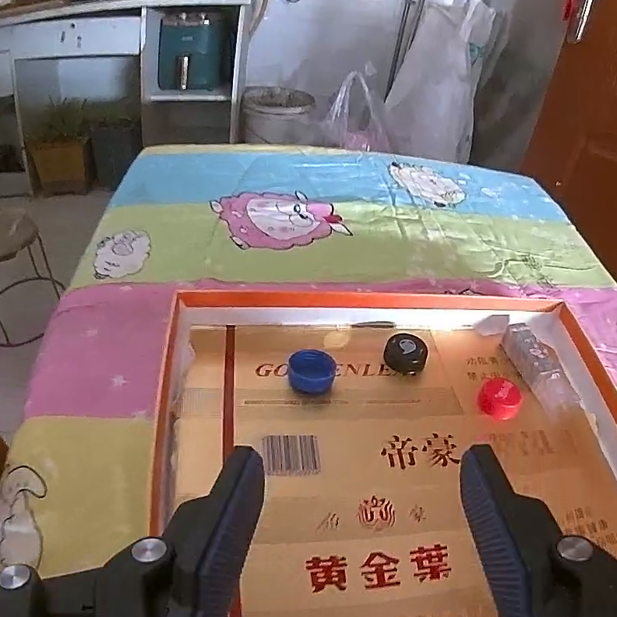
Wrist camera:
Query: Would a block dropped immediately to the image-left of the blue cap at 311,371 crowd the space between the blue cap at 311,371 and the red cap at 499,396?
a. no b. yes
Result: a
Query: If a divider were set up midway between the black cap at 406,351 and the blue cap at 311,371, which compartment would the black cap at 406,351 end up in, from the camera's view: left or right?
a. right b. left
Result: a
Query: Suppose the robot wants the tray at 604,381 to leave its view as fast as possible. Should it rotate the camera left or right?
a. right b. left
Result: b
